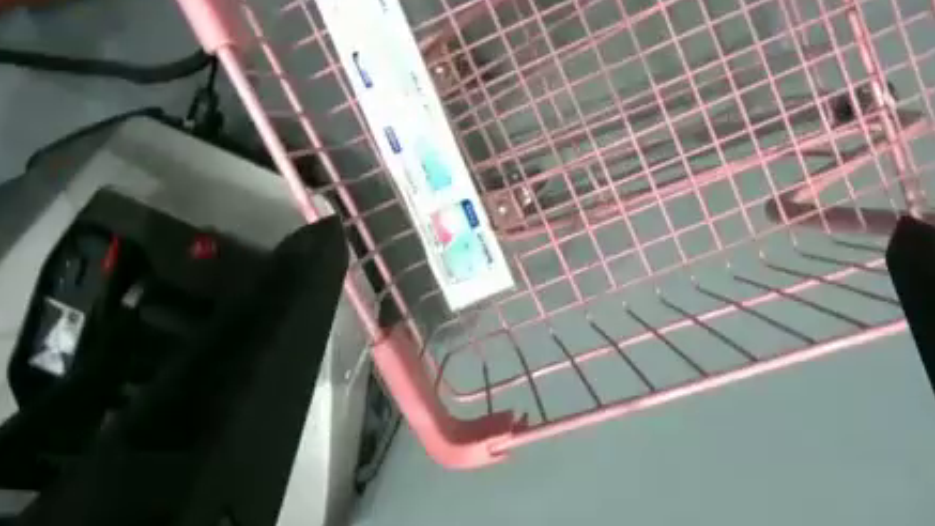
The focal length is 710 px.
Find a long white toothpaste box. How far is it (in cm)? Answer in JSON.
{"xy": [401, 107], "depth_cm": 39.7}
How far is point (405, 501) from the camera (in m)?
1.184
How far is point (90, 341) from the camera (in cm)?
89.3
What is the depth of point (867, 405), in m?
1.176
